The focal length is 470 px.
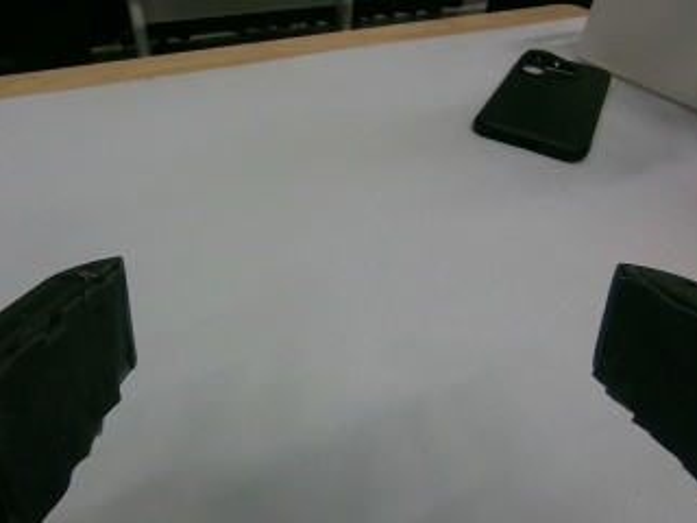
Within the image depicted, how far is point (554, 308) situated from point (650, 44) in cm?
30.2

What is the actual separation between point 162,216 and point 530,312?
0.606ft

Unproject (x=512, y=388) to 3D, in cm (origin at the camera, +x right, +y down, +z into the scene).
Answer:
(6.3, 4.9, 18.7)

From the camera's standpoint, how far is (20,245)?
21.3 centimetres

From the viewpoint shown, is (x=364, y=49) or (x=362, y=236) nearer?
(x=362, y=236)

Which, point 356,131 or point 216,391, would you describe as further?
point 356,131

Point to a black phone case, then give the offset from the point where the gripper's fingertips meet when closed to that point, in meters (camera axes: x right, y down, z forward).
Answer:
[543,105], offset (0.138, -0.121, 0.240)

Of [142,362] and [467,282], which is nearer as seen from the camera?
[142,362]

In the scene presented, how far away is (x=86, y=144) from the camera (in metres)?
0.279

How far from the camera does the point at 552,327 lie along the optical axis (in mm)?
211

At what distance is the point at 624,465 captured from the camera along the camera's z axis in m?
0.169

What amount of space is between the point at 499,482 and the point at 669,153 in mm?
287

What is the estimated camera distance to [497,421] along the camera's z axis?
0.176 m

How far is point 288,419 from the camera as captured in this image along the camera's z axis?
6.57 inches

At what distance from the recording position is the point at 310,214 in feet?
0.823

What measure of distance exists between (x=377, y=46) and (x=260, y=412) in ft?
1.244

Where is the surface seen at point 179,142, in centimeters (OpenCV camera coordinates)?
(-10.7, -7.5, 29.1)

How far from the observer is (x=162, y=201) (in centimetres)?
24.7
